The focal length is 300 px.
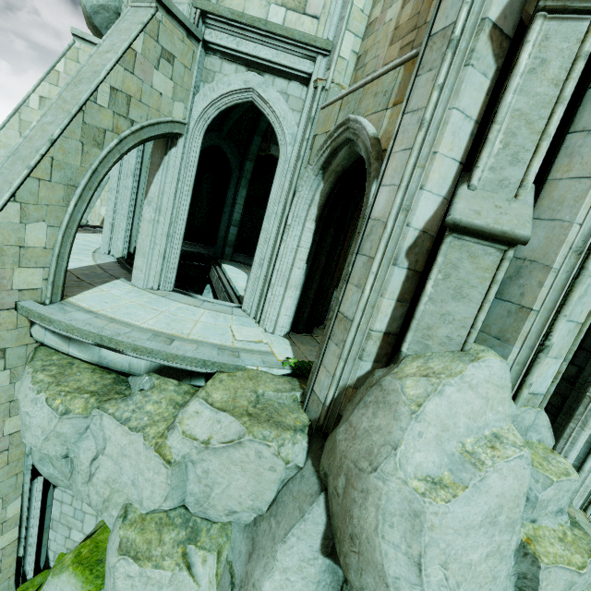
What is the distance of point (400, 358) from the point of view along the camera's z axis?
12.2ft

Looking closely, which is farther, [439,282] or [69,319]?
[69,319]

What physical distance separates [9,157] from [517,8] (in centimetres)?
801

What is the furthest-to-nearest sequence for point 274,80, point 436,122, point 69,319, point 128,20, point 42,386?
point 274,80
point 128,20
point 69,319
point 42,386
point 436,122

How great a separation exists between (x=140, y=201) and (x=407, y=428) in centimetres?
1140

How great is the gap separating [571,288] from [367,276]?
2223 mm

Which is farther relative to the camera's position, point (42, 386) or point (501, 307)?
point (42, 386)

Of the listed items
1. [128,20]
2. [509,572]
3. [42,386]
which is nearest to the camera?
[509,572]

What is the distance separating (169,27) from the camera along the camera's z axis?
639 cm

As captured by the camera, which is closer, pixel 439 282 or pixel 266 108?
pixel 439 282

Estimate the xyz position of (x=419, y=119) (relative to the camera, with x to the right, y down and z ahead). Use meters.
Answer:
(1.58, -2.24, 3.77)

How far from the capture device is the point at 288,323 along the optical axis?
26.6ft

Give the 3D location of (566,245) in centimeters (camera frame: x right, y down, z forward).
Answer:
(293, -54, 320)

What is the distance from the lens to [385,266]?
4.07m

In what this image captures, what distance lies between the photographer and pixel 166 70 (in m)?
6.66

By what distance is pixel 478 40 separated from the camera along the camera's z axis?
3.38 metres

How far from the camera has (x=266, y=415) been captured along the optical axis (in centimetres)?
474

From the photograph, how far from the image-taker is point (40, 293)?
19.4 ft

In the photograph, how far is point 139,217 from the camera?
1098cm

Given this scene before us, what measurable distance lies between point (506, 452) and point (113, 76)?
28.1 feet

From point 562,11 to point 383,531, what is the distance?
213 inches

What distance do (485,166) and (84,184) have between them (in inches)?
271

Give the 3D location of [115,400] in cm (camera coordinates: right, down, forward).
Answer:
(-307, 179, 505)
